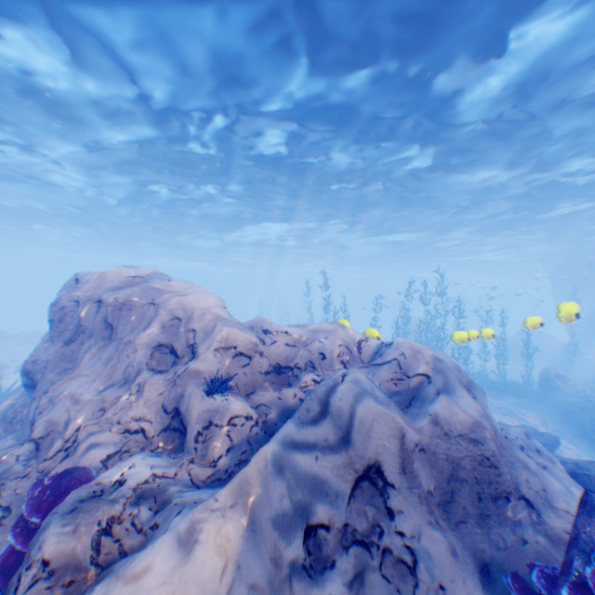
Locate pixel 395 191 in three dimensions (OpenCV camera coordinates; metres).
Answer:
(6.38, -6.92, 19.34)

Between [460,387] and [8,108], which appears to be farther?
[8,108]

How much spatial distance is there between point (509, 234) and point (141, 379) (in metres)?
32.8

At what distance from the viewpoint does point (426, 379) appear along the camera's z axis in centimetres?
517

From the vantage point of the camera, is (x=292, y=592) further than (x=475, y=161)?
No

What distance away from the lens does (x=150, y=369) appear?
592 centimetres

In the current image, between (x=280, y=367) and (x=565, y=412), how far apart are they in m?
18.6

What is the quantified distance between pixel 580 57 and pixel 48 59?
17053 millimetres

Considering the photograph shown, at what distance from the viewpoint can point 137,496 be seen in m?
3.68

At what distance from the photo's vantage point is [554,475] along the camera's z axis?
16.4 feet

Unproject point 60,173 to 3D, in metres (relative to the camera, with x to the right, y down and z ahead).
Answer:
(-15.12, -7.93, 19.02)

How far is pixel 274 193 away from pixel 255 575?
20599 millimetres

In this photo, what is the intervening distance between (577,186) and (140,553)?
2488 cm

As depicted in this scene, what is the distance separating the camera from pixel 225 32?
8.75 meters

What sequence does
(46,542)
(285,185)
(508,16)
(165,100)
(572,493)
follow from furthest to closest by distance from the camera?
1. (285,185)
2. (165,100)
3. (508,16)
4. (572,493)
5. (46,542)

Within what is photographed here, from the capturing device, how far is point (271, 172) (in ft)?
57.6

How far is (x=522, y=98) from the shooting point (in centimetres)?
1080

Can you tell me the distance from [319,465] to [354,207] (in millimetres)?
21627

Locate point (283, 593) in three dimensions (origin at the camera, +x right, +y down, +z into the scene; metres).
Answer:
(-0.13, 2.60, 2.61)

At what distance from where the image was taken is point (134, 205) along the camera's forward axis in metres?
24.7

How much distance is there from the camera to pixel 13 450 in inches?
208

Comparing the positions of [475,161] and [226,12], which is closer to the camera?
[226,12]

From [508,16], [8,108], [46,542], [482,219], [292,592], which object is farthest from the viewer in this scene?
[482,219]
